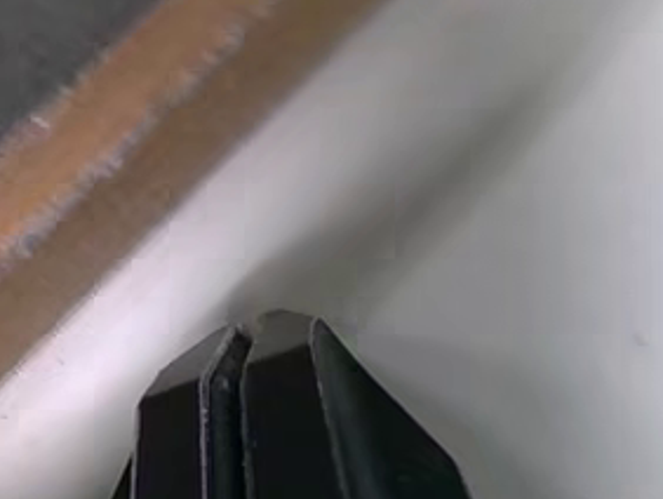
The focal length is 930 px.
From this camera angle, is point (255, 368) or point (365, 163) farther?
point (365, 163)

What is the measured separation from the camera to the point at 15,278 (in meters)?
0.092

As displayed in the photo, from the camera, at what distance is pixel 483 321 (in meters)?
0.107

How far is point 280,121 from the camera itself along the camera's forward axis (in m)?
0.117

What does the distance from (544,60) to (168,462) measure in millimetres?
70

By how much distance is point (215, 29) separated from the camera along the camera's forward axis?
3.78 inches

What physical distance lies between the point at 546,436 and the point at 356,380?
3.1cm

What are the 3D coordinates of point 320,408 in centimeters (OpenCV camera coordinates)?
(-0.1, 1.3, 7.5)

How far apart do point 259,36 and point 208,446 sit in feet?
0.150

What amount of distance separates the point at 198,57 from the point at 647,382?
5.8 centimetres

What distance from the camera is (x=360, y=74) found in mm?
119

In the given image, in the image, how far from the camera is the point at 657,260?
110mm

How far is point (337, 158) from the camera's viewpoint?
115mm

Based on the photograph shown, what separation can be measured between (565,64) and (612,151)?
0.012 metres

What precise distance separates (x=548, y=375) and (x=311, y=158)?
0.037 metres

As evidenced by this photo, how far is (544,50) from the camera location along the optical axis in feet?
0.389

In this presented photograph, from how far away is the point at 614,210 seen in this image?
11.2 centimetres

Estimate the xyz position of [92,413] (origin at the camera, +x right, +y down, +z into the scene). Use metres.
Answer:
(-0.028, 0.019, 0.107)

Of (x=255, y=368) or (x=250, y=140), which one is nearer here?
(x=255, y=368)

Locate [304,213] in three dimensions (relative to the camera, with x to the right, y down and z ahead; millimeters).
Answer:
(-4, -4, 113)

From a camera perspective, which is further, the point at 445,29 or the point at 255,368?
the point at 445,29
